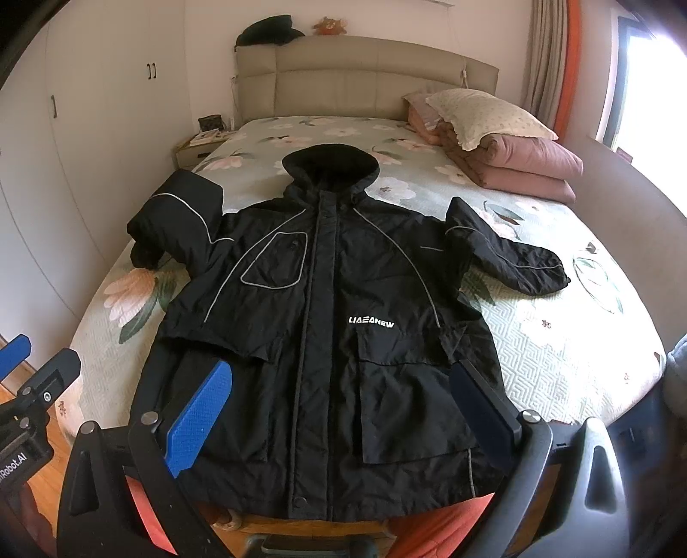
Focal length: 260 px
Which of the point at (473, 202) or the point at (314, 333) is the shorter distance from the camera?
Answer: point at (314, 333)
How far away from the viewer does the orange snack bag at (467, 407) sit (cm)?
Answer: No orange snack bag in this image.
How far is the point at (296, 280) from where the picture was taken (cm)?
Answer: 44.4
